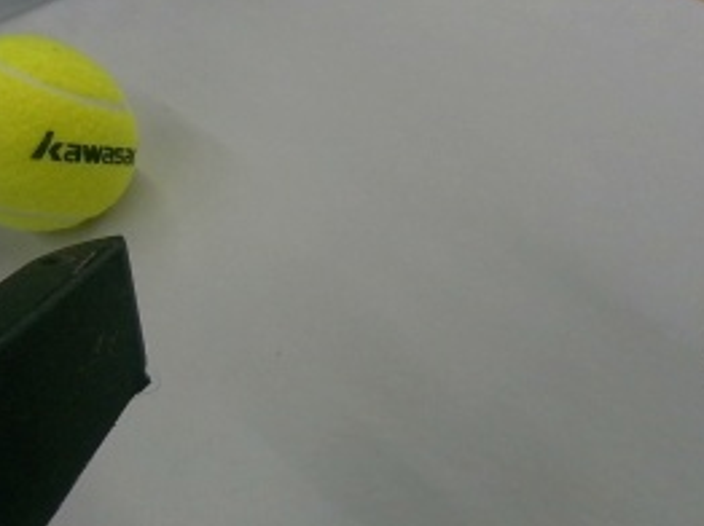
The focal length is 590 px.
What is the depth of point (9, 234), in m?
0.222
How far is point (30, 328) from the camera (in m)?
0.065
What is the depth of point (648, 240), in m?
0.225
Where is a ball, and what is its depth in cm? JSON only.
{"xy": [25, 132], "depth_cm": 18.0}
